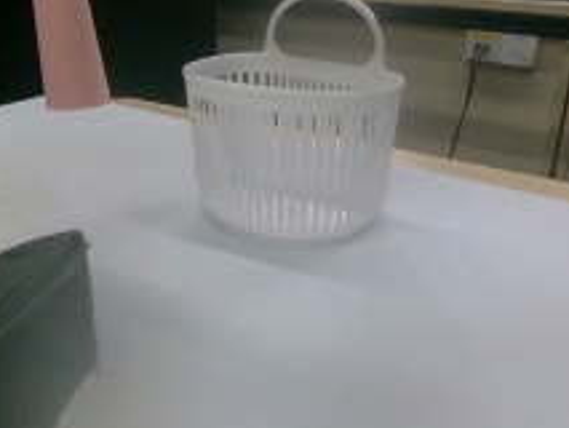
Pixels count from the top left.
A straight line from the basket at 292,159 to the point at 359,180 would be 4.4 cm long.
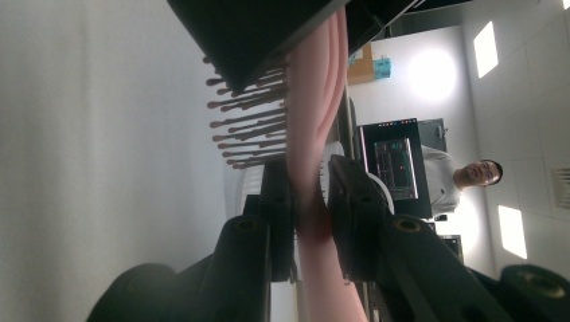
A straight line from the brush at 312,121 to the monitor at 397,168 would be 179.3 cm long.
